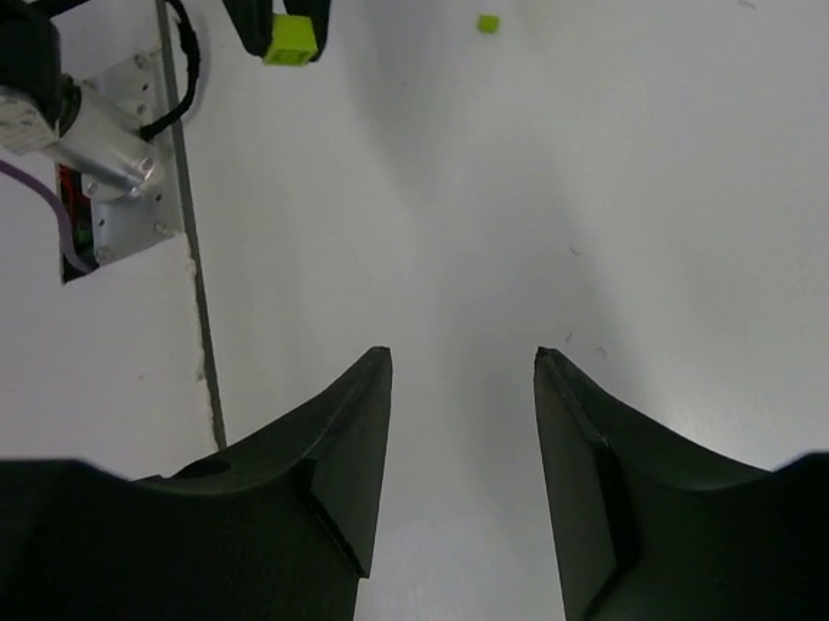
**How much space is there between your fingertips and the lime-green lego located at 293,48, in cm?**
13.6 centimeters.

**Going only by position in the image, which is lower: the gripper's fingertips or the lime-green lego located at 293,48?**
The gripper's fingertips.

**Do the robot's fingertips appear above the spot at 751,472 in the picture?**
Yes.

